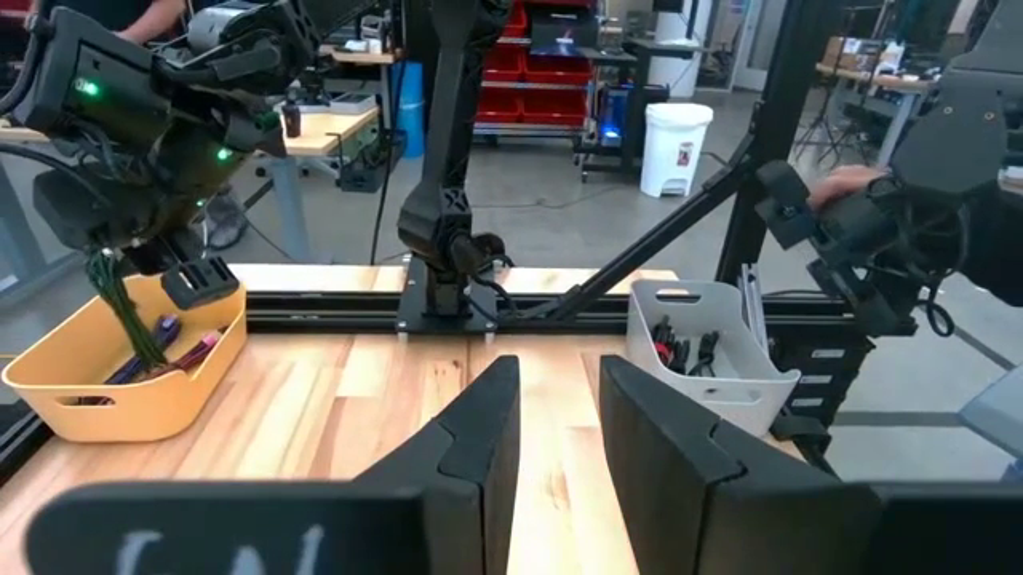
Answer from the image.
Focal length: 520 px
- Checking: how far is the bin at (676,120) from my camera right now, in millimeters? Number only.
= 3381
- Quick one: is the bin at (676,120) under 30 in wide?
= yes
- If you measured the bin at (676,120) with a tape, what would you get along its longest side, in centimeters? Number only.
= 58.3
